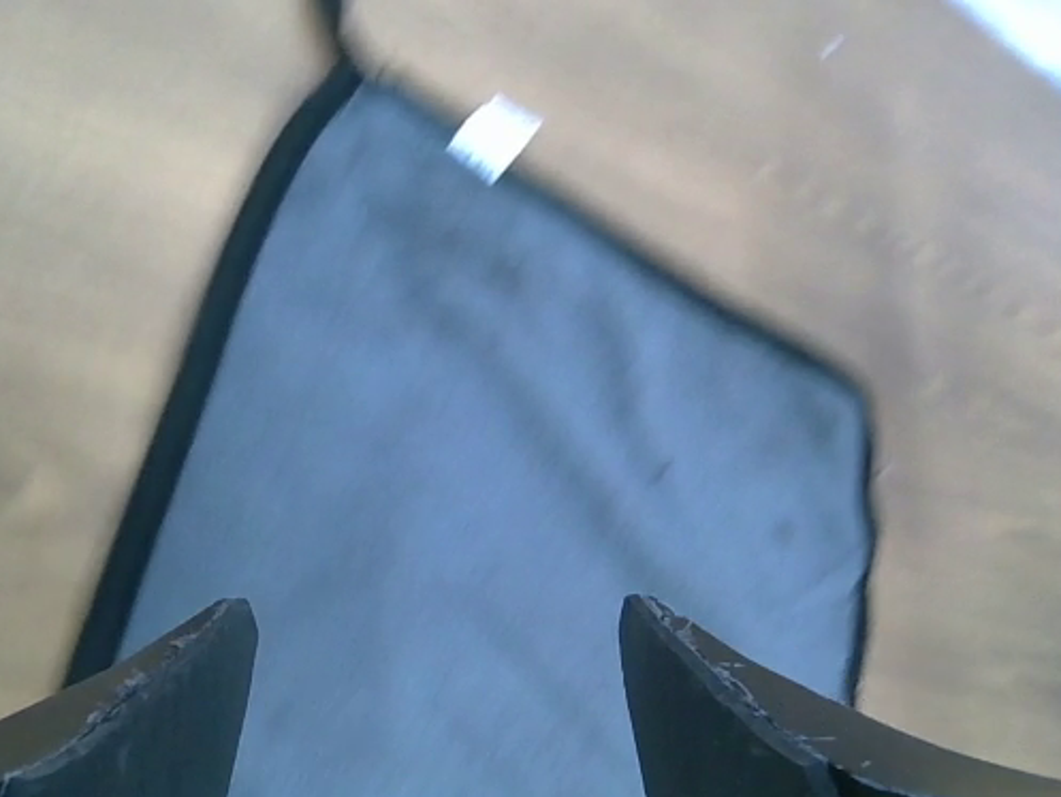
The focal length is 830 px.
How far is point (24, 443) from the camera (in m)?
0.216
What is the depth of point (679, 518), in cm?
31.7
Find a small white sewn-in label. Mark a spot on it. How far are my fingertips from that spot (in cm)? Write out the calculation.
Where the fingertips would meet: pixel (430, 608), depth ≈ 14.9 cm
Small white sewn-in label: pixel (489, 139), depth ≈ 30.5 cm
Ahead = object depth - fingertip depth = 30.5 - 14.9 = 15.6 cm
Right of the fingertips ≈ 2.0 cm
Down from the fingertips ≈ -15.3 cm
Total distance = sqrt(ahead^2 + right^2 + down^2) = sqrt(15.6^2 + 2.0^2 + (-15.3)^2) = 21.9 cm
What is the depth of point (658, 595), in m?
0.307
